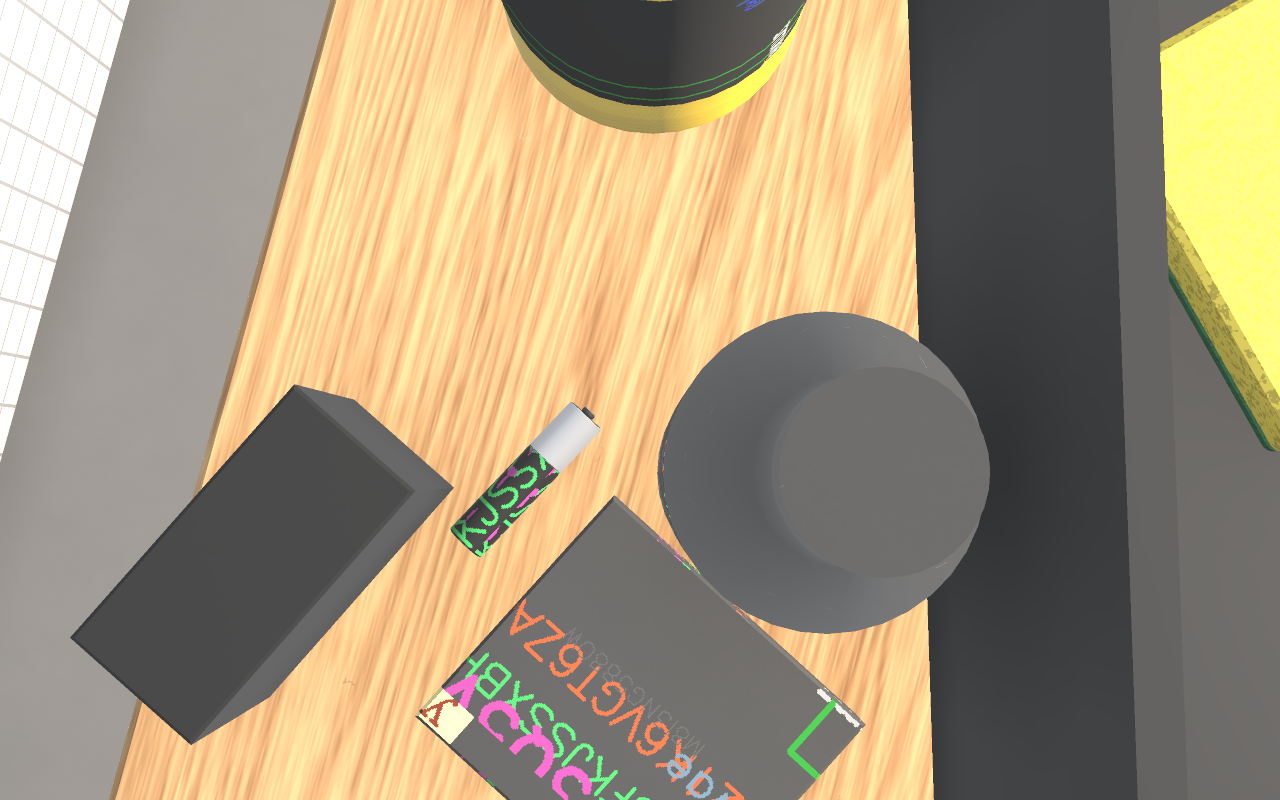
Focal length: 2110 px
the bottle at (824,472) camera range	0.300 metres
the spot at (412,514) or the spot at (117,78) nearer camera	the spot at (412,514)
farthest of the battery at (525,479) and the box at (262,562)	the battery
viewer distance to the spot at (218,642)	0.435 metres
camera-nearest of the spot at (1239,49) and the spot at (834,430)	the spot at (834,430)
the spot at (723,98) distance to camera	0.506 metres
